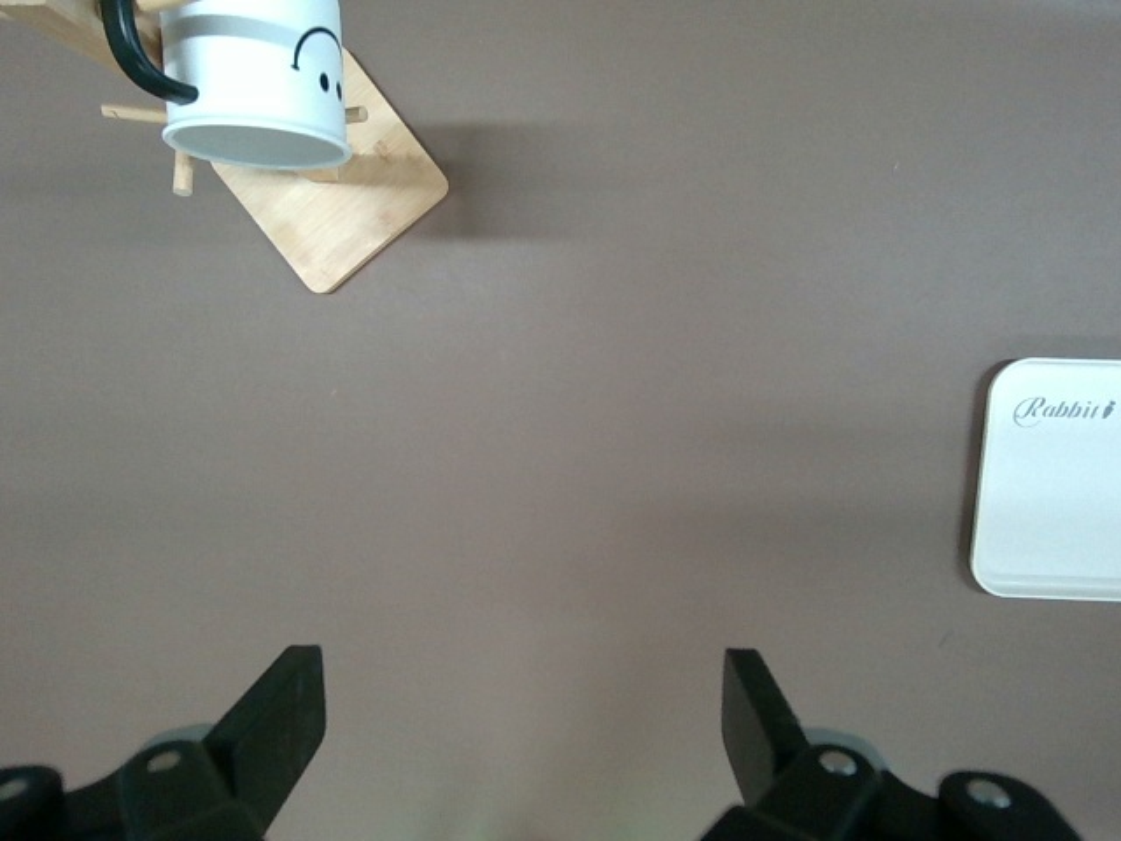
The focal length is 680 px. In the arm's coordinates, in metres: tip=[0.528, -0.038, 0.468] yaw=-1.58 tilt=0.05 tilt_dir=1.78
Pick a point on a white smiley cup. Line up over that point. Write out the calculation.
White smiley cup: at (251, 77)
Going straight down, the gripper lands at: (581, 444)
Error right in the image: about -0.150 m
Error up in the image: about 0.218 m
Image right, in the arm's axes = (cos(yaw), sin(yaw)) = (cos(-1.58), sin(-1.58)) = (-0.009, -1.000)
Image up, in the arm's axes = (-sin(yaw), cos(yaw)) = (1.000, -0.009)
Move = error right * image right + error up * image up = -0.150 * (-0.009, -1.000) + 0.218 * (1.000, -0.009) = (0.219, 0.148) m
Goal = tip + move = (0.528, -0.038) + (0.219, 0.148) = (0.747, 0.110) m
Distance to move = sqrt(0.219^2 + 0.148^2) = 0.264 m
Already lined up (within 0.02 m)? 0.264 >= 0.02, so no
